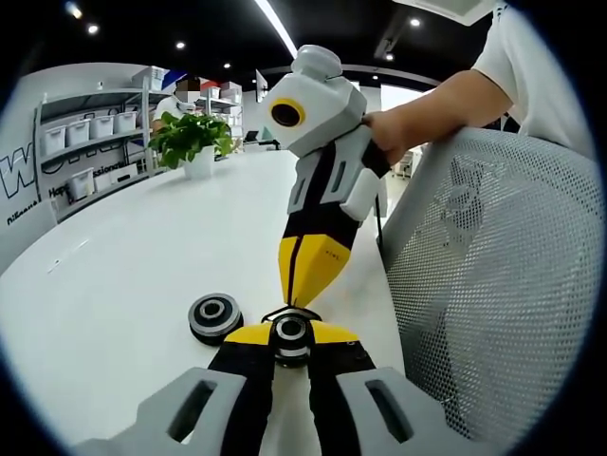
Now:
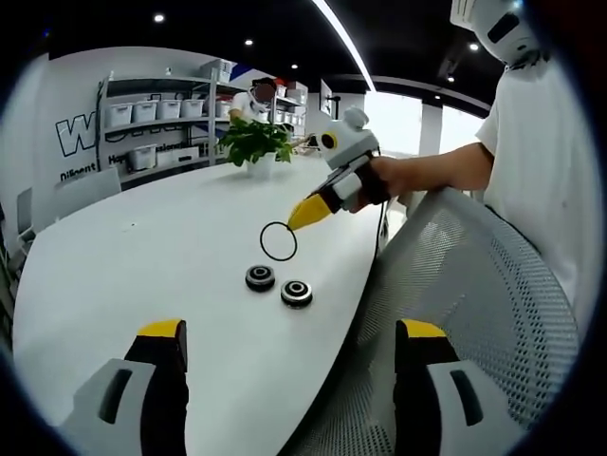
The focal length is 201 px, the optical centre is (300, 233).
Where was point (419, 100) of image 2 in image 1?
[356, 82]
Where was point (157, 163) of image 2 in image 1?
[97, 189]
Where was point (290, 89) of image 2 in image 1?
[224, 90]
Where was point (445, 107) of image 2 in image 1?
[383, 87]
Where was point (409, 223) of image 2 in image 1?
[416, 185]
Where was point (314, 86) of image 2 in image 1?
[247, 85]
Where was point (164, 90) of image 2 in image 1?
[98, 108]
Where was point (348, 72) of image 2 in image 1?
[281, 65]
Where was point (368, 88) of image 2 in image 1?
hidden
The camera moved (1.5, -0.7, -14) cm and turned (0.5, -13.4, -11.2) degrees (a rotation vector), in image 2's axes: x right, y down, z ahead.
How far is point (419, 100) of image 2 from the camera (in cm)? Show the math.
Match in image 1: (356, 82)
Lens distortion: too large to triangulate
Depth ≈ 388.3 cm
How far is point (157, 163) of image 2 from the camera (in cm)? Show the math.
Match in image 1: (97, 189)
Lens distortion: too large to triangulate
Depth ≈ 183.0 cm
